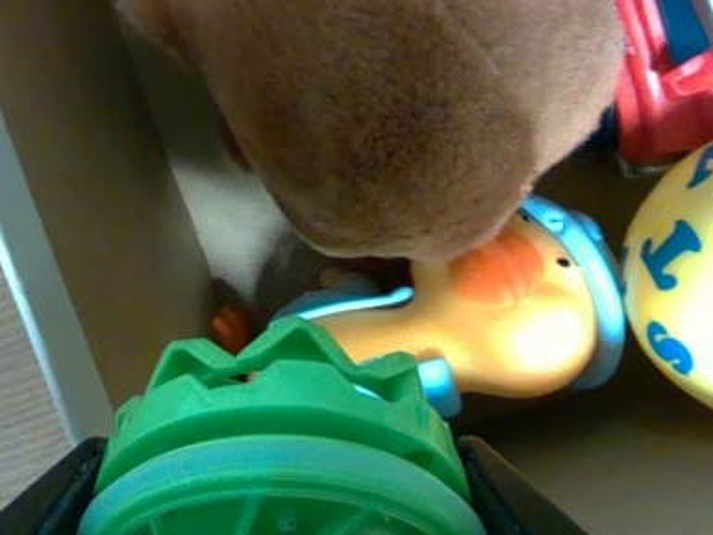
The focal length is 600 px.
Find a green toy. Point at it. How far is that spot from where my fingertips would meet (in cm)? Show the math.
Where the fingertips would meet: pixel (265, 473), depth ~ 9.5 cm
Green toy: pixel (286, 487), depth ~ 6.7 cm
Forward = object depth - fingertip depth = 6.7 - 9.5 = -2.8 cm
Right of the fingertips ~ 0.3 cm
Down from the fingertips ~ -0.8 cm
Total distance = sqrt(forward**2 + right**2 + down**2) = sqrt((-2.8)**2 + 0.3**2 + (-0.8)**2) = 2.9 cm
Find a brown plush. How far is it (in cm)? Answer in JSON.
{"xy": [400, 49], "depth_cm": 10.6}
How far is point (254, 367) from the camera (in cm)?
8.5
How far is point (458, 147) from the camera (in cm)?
11.3
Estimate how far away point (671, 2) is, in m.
0.142
